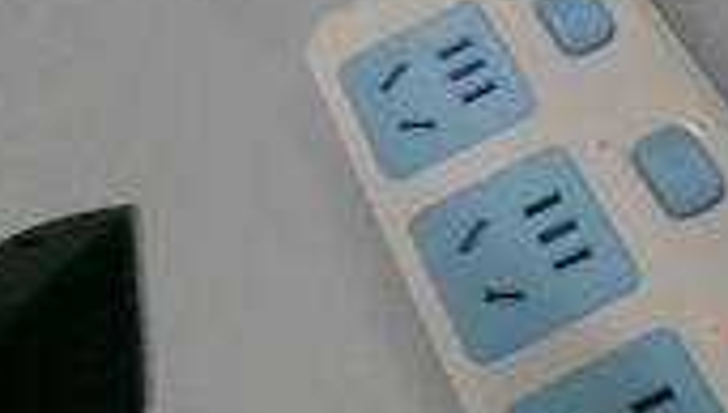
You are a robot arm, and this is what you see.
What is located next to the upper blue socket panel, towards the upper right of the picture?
A blue button is located next to the upper socket panel.
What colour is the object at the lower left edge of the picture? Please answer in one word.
Black
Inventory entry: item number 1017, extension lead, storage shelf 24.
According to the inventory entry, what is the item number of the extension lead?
Item number 1017
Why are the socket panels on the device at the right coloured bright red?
They are light blue, not red.
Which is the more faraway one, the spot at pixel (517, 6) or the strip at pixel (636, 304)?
The spot at pixel (517, 6)
